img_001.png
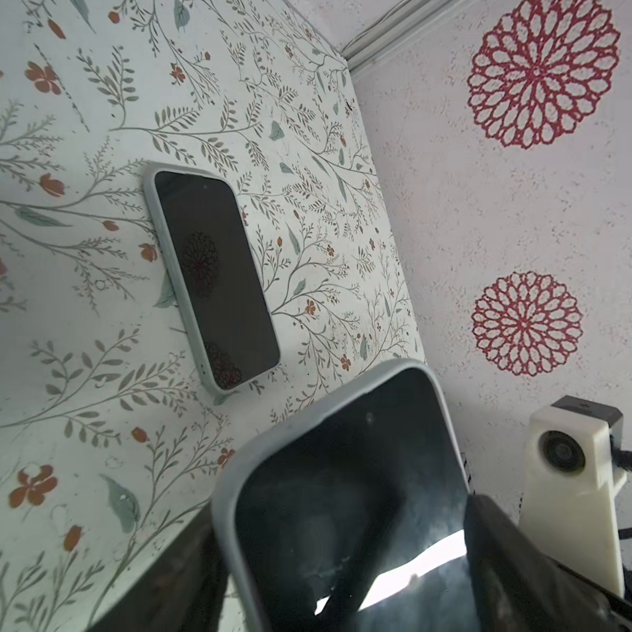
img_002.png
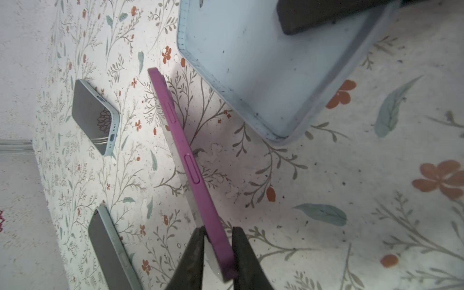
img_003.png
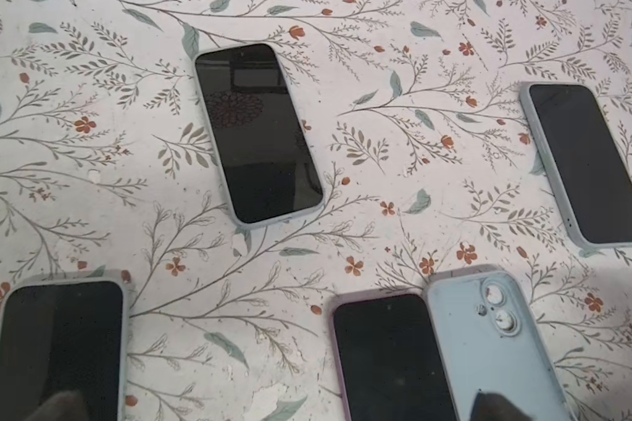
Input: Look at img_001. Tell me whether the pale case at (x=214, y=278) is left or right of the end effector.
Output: left
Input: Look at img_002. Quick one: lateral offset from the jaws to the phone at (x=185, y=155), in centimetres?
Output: left: 1.8 cm
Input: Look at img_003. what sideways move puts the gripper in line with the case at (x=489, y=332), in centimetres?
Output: right: 15.7 cm
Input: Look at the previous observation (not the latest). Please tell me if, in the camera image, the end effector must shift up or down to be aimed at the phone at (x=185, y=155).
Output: up
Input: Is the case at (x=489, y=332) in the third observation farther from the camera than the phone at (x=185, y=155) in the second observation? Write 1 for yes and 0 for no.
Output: 1
